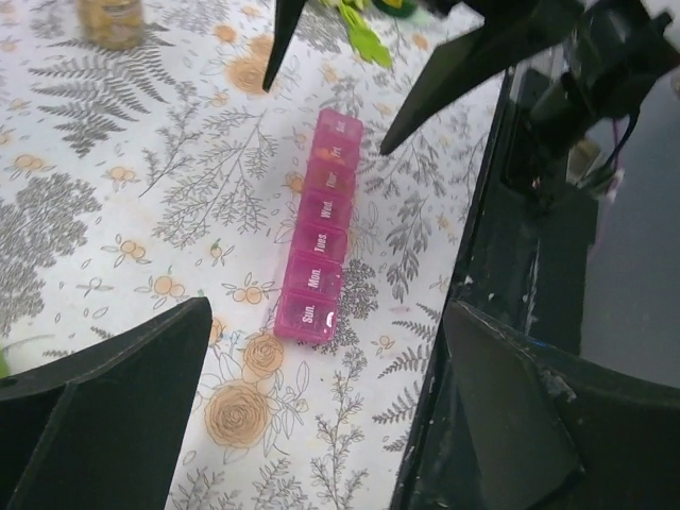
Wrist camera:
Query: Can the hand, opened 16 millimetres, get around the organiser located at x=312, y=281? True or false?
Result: False.
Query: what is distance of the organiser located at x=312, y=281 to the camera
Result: 288 millimetres.
